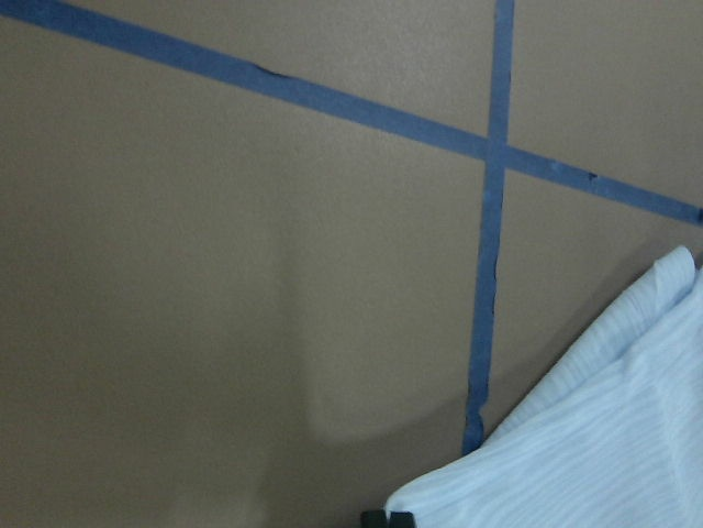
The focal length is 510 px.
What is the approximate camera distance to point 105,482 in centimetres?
14.4

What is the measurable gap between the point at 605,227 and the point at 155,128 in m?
0.188

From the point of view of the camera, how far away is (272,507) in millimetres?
159

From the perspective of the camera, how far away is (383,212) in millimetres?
186

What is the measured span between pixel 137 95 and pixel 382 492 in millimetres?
151

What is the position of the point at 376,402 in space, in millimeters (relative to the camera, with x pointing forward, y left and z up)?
(175, -8, -46)

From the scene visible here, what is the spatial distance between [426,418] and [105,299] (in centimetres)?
11.2

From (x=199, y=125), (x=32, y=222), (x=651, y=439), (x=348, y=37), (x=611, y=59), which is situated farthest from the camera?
(x=611, y=59)

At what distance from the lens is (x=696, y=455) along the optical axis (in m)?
0.226

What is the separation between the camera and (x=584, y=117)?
23.0 cm

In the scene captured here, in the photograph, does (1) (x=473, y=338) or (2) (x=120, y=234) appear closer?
(2) (x=120, y=234)

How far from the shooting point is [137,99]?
0.522 ft

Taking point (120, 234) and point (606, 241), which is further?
point (606, 241)

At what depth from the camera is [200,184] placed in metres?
0.163

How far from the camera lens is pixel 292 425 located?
16.4 cm

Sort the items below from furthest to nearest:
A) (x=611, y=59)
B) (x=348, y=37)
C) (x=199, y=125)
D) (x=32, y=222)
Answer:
(x=611, y=59)
(x=348, y=37)
(x=199, y=125)
(x=32, y=222)

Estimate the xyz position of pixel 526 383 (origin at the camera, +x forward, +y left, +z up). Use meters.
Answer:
(0.198, -0.068, -0.045)

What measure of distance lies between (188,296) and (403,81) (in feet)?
0.372

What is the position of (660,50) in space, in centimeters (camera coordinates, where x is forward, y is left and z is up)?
(25.6, -15.5, 10.9)

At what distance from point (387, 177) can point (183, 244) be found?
7.6cm

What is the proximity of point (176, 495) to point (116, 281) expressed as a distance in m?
0.065

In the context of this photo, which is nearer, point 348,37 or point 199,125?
point 199,125

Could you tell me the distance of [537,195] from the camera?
214 millimetres
